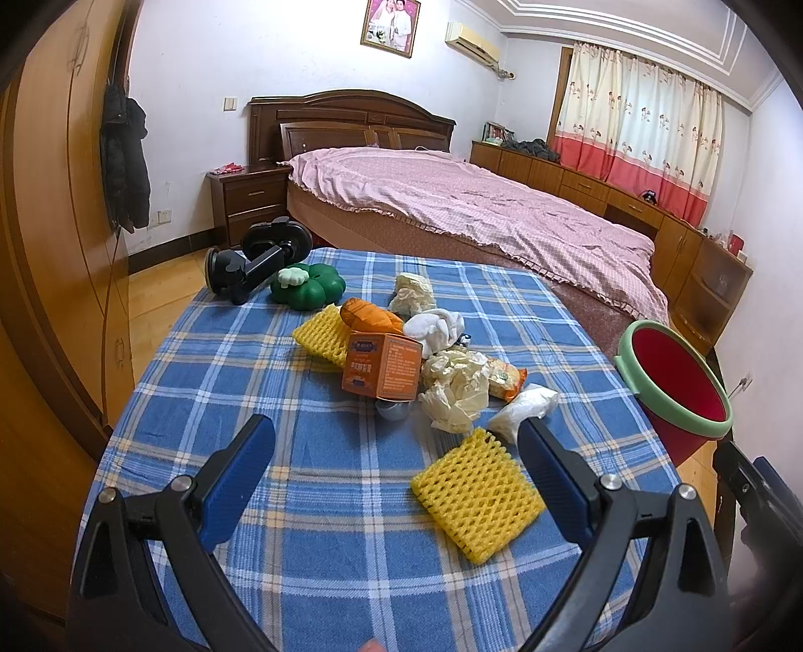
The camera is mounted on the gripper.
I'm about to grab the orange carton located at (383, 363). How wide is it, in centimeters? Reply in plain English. The width of the orange carton located at (383, 363) is 6.0cm.
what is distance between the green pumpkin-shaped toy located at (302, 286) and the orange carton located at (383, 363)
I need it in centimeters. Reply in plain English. The 3D distance between the green pumpkin-shaped toy located at (302, 286) and the orange carton located at (383, 363) comes to 18.4cm.
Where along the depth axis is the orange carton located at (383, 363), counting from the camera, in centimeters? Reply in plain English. The orange carton located at (383, 363) sits 22.4cm from the camera.
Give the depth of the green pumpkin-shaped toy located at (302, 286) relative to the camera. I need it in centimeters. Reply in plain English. The green pumpkin-shaped toy located at (302, 286) lies at roughly 35.4cm from the camera.
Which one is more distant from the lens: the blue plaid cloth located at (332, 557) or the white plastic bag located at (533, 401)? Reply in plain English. Of the blue plaid cloth located at (332, 557) and the white plastic bag located at (533, 401), the one farther from the camera is the white plastic bag.
